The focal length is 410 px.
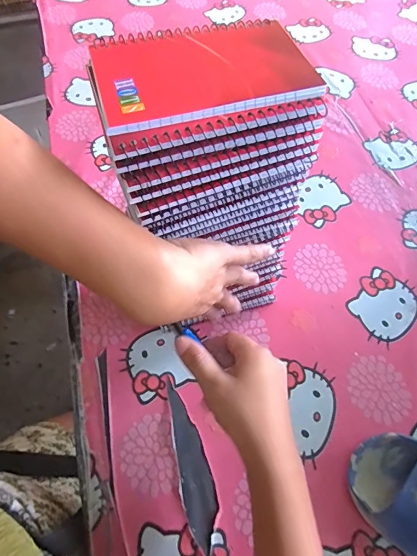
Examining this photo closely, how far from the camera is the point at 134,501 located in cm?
39.3

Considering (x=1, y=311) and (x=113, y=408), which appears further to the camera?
(x=1, y=311)

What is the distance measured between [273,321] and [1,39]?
1537 mm

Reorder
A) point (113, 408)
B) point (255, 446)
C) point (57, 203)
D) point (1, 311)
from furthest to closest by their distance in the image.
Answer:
point (1, 311)
point (113, 408)
point (255, 446)
point (57, 203)

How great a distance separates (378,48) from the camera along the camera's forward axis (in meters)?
0.719

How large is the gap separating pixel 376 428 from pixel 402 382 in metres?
0.059

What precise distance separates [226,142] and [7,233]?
13.8 cm

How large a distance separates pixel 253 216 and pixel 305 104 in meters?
0.105

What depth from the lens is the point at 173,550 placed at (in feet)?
1.245

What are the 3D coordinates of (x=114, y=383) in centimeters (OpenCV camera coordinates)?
(-9.6, 10.5, 44.0)

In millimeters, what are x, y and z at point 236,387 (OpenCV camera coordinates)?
(22, 83, 332)

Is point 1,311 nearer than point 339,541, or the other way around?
point 339,541

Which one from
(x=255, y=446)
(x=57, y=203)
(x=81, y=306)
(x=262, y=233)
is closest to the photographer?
(x=57, y=203)

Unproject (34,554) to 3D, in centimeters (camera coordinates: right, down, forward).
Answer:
(-11.9, 18.8, 30.9)

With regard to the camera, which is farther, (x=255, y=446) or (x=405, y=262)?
(x=405, y=262)

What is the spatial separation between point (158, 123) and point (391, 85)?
610 millimetres

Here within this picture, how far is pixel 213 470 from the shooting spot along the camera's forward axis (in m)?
0.409

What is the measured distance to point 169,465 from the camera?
40.8 centimetres

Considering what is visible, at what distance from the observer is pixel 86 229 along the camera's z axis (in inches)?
9.58

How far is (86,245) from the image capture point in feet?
0.814

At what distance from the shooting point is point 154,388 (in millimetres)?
440

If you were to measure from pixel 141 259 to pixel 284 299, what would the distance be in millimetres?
265

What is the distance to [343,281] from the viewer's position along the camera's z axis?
0.499m
